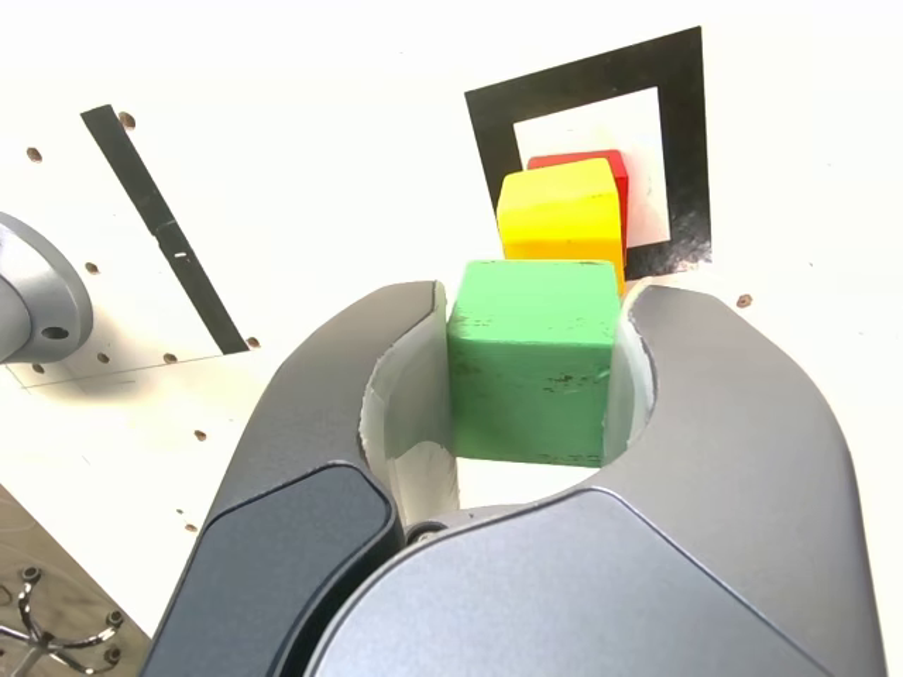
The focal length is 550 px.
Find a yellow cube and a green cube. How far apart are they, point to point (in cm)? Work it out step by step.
Yellow cube: at (563, 208), depth ≈ 17.8 cm
Green cube: at (536, 360), depth ≈ 10.9 cm
Offset in the image plane ≈ 5.1 cm
Depth offset = 17.8 - 10.9 = 6.9 cm
Total distance = √(offset in the image plane² + depth offset²) = √(5.1² + 6.9²) = 8.6 cm
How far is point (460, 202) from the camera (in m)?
0.269
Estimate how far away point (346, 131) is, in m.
0.259
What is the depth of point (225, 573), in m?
0.063
